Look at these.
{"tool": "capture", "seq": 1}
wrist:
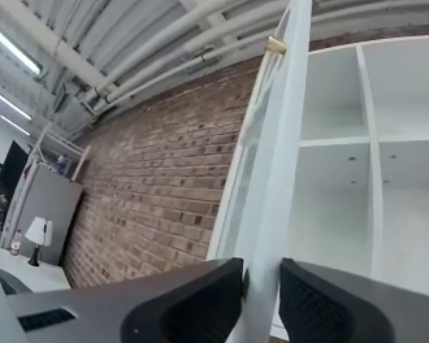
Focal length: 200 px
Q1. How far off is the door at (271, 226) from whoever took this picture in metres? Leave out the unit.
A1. 0.11

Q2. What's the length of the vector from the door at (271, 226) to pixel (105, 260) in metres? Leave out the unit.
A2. 1.49

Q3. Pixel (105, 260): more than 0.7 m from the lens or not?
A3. yes

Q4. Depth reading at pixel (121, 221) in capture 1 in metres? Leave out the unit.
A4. 1.30

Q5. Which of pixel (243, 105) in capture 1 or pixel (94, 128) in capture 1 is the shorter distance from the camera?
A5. pixel (243, 105) in capture 1

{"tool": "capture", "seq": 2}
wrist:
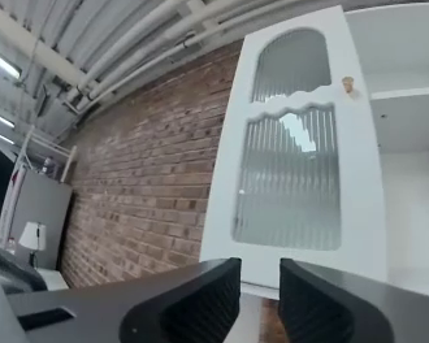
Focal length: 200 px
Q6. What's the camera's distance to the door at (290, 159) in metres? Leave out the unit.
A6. 0.32

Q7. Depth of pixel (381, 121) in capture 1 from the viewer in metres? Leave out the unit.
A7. 0.46

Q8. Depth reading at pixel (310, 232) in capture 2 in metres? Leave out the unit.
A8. 0.25

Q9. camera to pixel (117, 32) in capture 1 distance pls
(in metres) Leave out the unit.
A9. 1.79

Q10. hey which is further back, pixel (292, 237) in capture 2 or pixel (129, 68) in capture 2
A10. pixel (129, 68) in capture 2

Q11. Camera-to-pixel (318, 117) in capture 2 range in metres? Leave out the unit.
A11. 0.30

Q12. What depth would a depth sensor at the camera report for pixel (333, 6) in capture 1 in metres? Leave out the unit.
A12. 0.71

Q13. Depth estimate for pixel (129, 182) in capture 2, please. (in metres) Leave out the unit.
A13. 1.29

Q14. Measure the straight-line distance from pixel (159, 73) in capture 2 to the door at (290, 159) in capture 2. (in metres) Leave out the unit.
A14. 1.72

